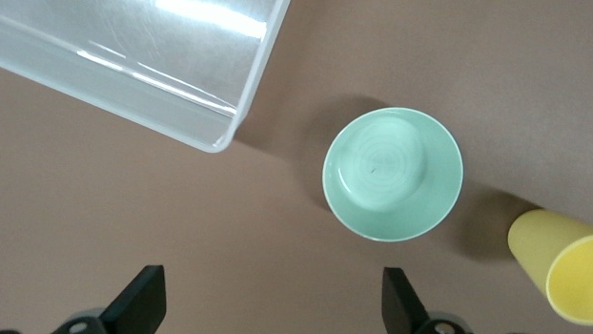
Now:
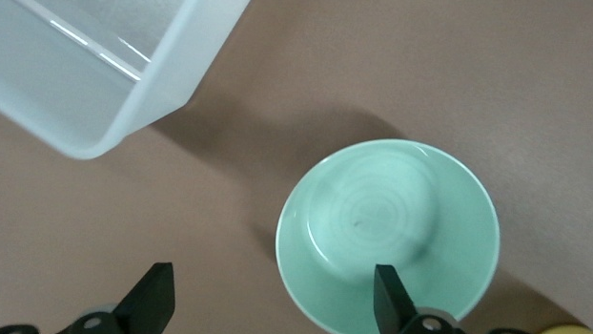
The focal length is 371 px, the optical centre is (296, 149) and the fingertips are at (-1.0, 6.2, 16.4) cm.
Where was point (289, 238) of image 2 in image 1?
[331, 187]
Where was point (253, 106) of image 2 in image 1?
[289, 108]
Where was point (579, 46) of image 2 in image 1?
[491, 24]
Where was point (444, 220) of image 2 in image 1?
[430, 157]
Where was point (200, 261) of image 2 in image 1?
[277, 217]
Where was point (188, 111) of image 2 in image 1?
[248, 120]
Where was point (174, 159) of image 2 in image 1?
[245, 154]
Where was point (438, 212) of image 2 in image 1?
[425, 152]
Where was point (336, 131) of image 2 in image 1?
[346, 112]
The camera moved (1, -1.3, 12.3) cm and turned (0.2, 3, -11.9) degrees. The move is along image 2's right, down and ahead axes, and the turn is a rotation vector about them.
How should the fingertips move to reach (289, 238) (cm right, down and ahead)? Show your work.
In image 1: (331, 187)
Lens distortion: small
Without the rotation = (331, 187) rotated by (-0.2, -3, 11.9) degrees = (303, 193)
Disparity in y = 193 - 238 = -45 px
Pixels from centre = 193 - 149 = 44 px
Depth = (focal length × move down - pixels from centre × move ahead) / disparity = (371 × (-1.3) - 44 × 12.3) / (-45) = (-482.3 - 541.2) / (-45) = -1023.5 / (-45) = 22.7 cm
Right of the camera = (x - centre x) × depth / focal length = (289 - 296) × 22.7 / 371 = -0.4 cm
Down from the camera = (y - centre y) × depth / focal length = (238 - 149) × 22.7 / 371 = 5.4 cm
Offset = (right, down, depth) - fingertips = (-0.4, 5.4, 22.7) - (-1.0, 6.2, 16.4) = (0.6, -0.8, 6.3) cm
Between the fingers? no
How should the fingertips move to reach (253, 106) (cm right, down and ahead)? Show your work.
In image 1: (289, 108)
Lens distortion: small
Without the rotation = (289, 108) rotated by (-0.2, -3, 11.9) degrees = (278, 107)
Disparity in x = 278 - 253 = 25 px
Pixels from centre = 278 - 296 = -18 px
Depth = (focal length × move right - pixels from centre × move ahead) / disparity = (371 × 1 - (-18) × 12.3) / 25 = (371 - (-221.4)) / 25 = 592.4 / 25 = 23.7 cm
Right of the camera = (x - centre x) × depth / focal length = (253 - 296) × 23.7 / 371 = -2.7 cm
Down from the camera = (y - centre y) × depth / focal length = (106 - 149) × 23.7 / 371 = -2.7 cm
Offset = (right, down, depth) - fingertips = (-2.7, -2.7, 23.7) - (-1.0, 6.2, 16.4) = (-1.7, -8.9, 7.3) cm
Between the fingers? no
